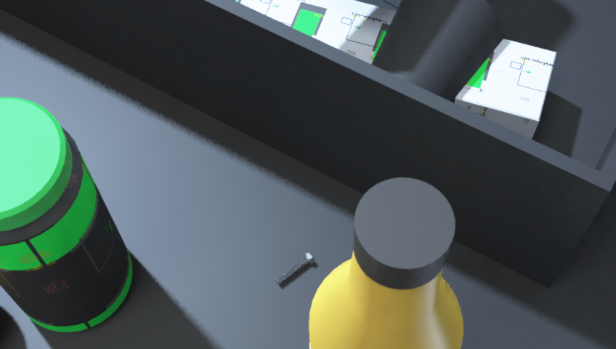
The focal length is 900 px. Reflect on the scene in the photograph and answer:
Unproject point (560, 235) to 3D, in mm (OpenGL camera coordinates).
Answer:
(126, -31, -449)

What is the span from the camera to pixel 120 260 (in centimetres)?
47.5

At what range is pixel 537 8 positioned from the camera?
59.0 cm

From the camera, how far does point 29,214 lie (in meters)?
0.376

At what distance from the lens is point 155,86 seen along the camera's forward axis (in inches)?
22.33

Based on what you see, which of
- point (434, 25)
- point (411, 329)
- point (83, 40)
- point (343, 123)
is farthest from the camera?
point (83, 40)

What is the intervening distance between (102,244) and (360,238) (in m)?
0.211

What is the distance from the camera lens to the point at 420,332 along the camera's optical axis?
313 millimetres

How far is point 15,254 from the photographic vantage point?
394 mm

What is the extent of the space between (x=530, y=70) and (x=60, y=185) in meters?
0.279

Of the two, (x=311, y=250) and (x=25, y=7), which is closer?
(x=311, y=250)

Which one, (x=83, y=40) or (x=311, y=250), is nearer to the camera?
(x=311, y=250)

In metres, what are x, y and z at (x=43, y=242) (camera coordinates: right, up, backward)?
(-0.115, -0.030, -0.394)

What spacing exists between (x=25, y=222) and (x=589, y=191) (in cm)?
24.7

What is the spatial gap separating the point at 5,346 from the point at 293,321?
0.516 feet

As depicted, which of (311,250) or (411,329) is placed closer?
(411,329)

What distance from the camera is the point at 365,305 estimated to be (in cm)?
30.0

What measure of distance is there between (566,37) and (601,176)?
0.665 ft

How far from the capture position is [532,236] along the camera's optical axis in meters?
0.465

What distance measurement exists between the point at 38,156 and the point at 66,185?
0.018 m

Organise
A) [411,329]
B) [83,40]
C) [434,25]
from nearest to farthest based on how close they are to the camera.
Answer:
[411,329] → [434,25] → [83,40]

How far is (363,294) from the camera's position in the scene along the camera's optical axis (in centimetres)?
29.5

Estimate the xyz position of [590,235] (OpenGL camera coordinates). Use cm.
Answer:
(16.2, -3.5, -51.7)
